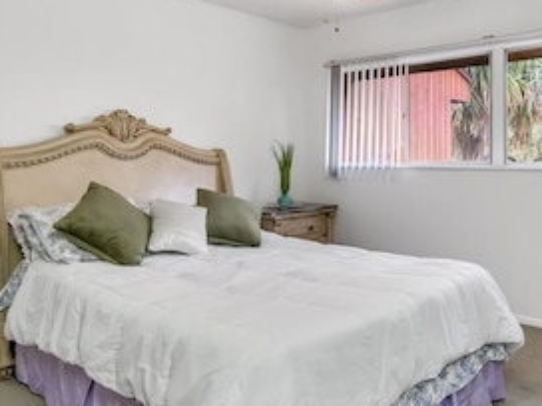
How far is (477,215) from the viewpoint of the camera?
4.16 meters

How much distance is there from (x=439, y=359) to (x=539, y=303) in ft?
6.52

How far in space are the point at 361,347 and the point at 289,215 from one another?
254 cm

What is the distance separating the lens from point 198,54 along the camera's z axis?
4.49m

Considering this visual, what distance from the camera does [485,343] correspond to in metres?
2.60

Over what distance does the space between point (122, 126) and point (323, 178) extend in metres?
2.01

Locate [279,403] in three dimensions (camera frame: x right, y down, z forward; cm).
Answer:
(4, 59, 173)

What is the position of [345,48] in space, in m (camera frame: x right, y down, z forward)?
(0.69, -1.41, 4.99)

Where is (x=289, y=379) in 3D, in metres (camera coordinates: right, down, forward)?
(0.07, 0.53, 1.77)

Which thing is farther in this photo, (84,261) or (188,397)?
(84,261)

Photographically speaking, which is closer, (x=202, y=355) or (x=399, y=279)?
(x=202, y=355)

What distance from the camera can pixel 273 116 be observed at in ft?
16.9

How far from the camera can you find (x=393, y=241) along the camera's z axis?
470 centimetres

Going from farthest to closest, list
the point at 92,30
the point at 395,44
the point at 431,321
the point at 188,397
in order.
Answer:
1. the point at 395,44
2. the point at 92,30
3. the point at 431,321
4. the point at 188,397

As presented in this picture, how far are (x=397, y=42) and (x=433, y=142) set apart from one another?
0.89m

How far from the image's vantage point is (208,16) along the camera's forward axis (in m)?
4.55

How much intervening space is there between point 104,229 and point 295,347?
5.48ft

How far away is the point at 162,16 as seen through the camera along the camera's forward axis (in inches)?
167

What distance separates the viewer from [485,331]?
259 cm

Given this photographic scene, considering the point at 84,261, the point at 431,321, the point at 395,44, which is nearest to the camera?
the point at 431,321

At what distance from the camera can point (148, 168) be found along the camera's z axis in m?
4.09

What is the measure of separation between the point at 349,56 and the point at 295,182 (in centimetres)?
129
